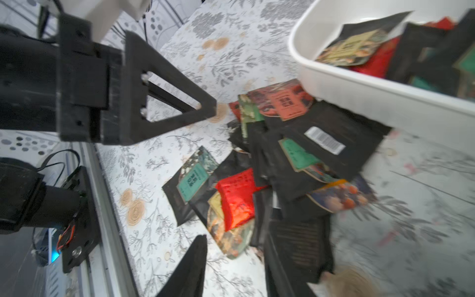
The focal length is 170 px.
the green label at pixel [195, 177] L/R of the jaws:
left
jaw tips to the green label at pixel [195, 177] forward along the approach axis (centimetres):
13
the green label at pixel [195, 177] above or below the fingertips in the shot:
above
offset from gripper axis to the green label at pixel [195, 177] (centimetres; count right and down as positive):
(-6, 5)
